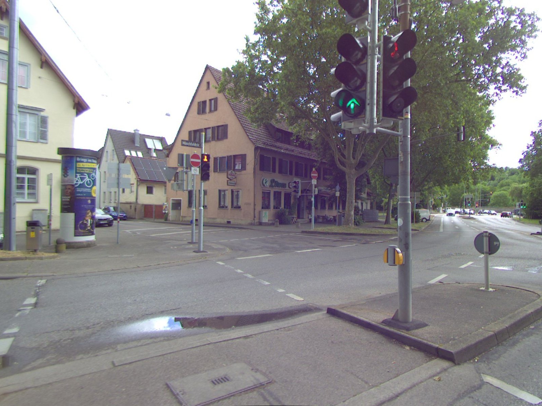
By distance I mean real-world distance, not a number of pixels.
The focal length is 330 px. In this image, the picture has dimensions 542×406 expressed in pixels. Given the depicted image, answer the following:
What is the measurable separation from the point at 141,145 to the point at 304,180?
28.1 meters

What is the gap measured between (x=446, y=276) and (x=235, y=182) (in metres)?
22.9

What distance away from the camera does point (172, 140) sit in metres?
34.8

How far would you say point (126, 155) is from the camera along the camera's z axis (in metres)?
40.5

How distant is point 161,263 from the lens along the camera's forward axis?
8.89 meters

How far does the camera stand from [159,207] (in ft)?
123

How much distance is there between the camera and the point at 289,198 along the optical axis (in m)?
32.5

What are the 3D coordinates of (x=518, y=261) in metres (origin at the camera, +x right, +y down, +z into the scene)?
(7.78, 1.76, 10.33)

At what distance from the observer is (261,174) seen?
95.3 feet

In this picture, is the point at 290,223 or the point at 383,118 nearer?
the point at 383,118

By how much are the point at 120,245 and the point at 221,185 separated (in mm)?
16841

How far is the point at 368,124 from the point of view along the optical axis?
3877mm

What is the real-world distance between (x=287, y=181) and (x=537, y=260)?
2293 cm

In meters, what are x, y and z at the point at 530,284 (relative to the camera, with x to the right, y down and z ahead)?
(5.48, 1.64, 6.94)

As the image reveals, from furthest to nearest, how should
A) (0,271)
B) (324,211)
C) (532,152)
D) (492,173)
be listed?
(532,152)
(492,173)
(324,211)
(0,271)

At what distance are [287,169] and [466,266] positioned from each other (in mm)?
23968

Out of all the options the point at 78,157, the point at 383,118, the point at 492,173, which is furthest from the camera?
the point at 492,173

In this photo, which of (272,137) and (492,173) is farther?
(492,173)

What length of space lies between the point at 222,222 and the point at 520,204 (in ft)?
252

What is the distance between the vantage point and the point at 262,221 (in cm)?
2874

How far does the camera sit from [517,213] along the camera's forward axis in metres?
66.6

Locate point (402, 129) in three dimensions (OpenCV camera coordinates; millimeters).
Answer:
(1664, -896, 4209)

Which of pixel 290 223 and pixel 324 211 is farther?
pixel 324 211
